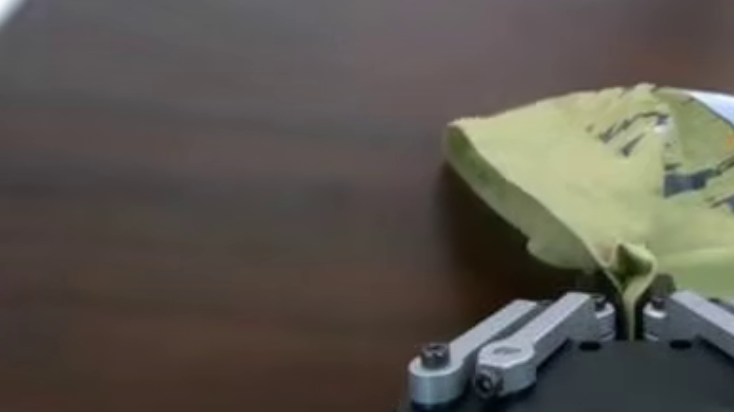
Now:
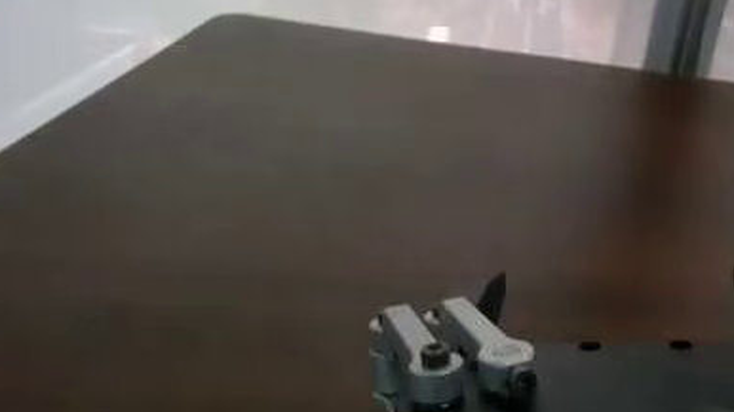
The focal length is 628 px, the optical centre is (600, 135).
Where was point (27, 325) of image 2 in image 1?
[256, 217]
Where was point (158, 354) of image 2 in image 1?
[422, 255]
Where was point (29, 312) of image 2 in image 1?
[248, 198]
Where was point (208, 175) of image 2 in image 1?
out of view
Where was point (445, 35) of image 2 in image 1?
out of view
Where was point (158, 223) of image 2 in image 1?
[332, 68]
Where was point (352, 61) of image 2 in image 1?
out of view
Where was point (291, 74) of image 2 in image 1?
out of view
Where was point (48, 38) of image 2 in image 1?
out of view
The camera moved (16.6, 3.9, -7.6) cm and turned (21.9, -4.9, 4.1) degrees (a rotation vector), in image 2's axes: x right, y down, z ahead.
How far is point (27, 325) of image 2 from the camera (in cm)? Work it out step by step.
Same point in image 1: (256, 217)
Lens distortion: small
Corrected for the turn = (256, 217) rotated by (-21.9, 4.9, -4.1) degrees = (297, 504)
Shift in x = 297 − 27 = 270 px
Pixels from centre = 297 − 600 = -303 px
Depth = (focal length × move right − pixels from centre × move ahead) ÷ shift = (628 × 16.6 − (-303) × (-7.6)) ÷ 270 = (10424.8 − 2302.8) ÷ 270 = 8122 ÷ 270 = 30.1 cm
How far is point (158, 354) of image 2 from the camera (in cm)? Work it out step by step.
Same point in image 1: (422, 255)
Lens distortion: small
Corrected for the turn = (422, 255) rotated by (-21.9, 4.9, -4.1) degrees = (474, 546)
Shift in x = 474 − 158 = 316 px
Pixels from centre = 474 − 600 = -126 px
Depth = (focal length × move right − pixels from centre × move ahead) ÷ shift = (628 × 16.6 − (-126) × (-7.6)) ÷ 316 = (10424.8 − 957.6) ÷ 316 = 9467.2 ÷ 316 = 30.0 cm
